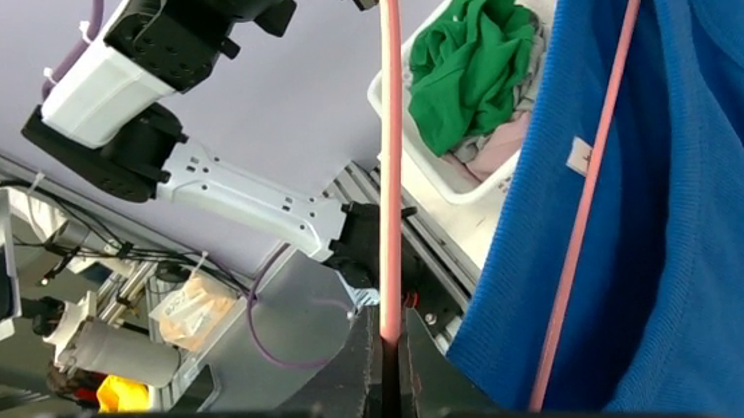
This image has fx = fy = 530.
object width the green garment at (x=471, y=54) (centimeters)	18.0
